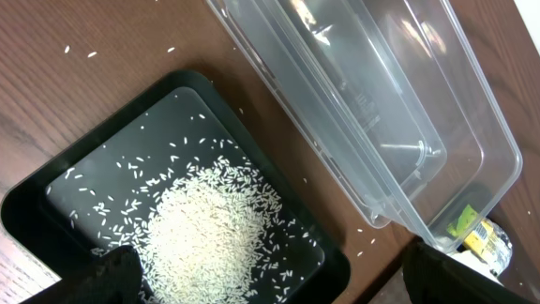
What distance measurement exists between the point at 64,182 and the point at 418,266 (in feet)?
0.927

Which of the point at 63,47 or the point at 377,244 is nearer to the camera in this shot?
the point at 63,47

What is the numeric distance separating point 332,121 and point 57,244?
25.2 cm

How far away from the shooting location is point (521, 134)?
43.9cm

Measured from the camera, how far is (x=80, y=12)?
257mm

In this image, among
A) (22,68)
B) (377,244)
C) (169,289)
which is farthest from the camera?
(377,244)

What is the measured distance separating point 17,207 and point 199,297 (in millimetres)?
178

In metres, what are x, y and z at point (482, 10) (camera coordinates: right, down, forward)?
(0.279, -0.185, 0.396)

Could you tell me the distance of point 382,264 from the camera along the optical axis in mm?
377

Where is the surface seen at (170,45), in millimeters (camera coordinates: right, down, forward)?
(-93, -99, 281)

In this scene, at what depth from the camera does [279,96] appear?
12.39 inches

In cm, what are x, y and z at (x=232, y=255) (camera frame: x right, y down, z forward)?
(-3.9, 10.6, 31.2)

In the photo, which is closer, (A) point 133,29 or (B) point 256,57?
(A) point 133,29

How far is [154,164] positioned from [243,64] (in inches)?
5.10

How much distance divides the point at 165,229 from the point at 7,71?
7.30 inches

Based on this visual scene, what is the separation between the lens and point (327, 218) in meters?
0.346

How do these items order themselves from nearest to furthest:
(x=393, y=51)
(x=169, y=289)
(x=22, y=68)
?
(x=22, y=68)
(x=169, y=289)
(x=393, y=51)

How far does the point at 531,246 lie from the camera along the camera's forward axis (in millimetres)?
465

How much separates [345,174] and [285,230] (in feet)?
0.299

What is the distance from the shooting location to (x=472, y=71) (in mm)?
273

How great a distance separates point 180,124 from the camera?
28.7 centimetres

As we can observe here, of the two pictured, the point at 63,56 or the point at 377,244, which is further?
the point at 377,244

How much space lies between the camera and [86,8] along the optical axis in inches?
10.17
